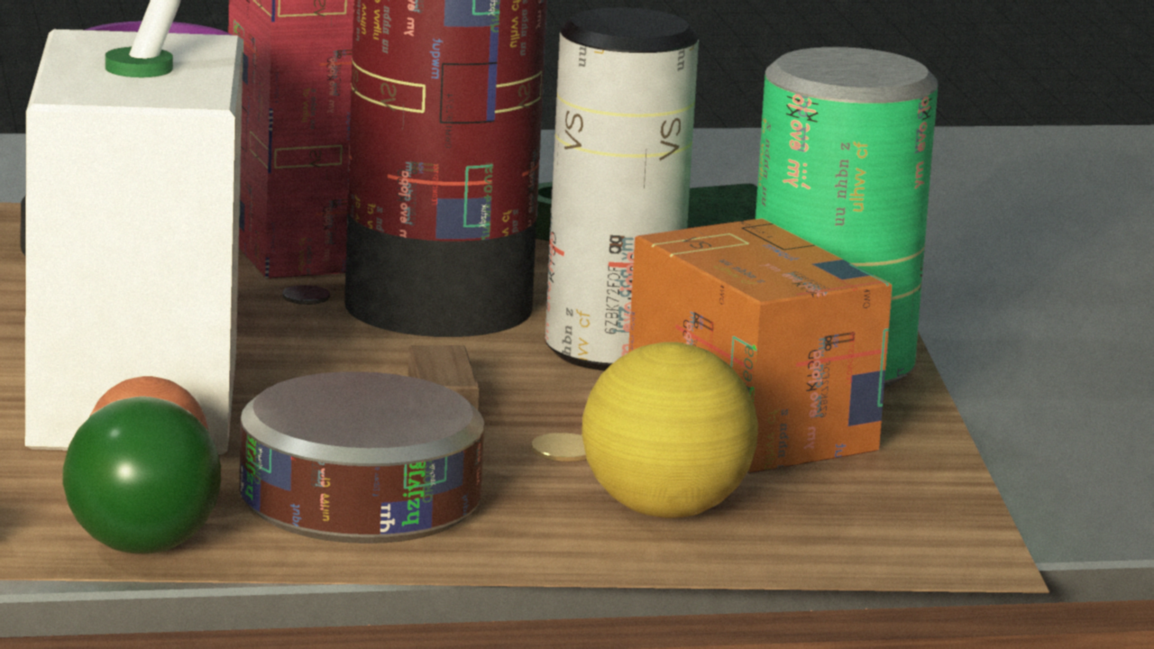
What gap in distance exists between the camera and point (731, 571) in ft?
4.43

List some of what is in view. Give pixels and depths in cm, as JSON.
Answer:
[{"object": "box", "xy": [773, 331], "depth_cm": 142.3}]

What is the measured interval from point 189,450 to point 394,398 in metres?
0.10

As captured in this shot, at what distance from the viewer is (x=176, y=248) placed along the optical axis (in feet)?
4.60

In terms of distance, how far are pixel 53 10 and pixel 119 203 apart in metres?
3.33

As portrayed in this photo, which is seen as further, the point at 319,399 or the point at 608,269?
the point at 608,269

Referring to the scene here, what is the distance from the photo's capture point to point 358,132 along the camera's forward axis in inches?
61.35

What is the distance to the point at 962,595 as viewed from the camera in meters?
1.37

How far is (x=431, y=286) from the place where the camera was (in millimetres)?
1557

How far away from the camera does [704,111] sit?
4.40m

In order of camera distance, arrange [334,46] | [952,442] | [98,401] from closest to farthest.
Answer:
1. [98,401]
2. [952,442]
3. [334,46]

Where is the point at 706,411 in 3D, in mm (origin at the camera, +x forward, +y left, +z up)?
(1360, -45, -30)

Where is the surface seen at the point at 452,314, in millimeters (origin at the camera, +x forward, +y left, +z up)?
(1561, 49, 4)

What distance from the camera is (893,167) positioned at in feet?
4.91

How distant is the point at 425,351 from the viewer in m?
1.50

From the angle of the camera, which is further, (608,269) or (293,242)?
(293,242)

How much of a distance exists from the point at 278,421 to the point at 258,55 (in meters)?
0.28

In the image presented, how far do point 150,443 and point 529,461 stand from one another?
17.9 centimetres
